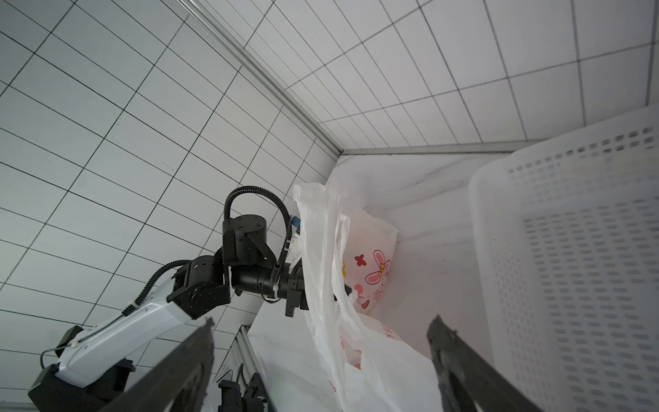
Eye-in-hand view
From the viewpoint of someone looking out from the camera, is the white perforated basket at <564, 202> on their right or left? right
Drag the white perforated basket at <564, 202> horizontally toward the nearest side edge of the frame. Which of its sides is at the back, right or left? left
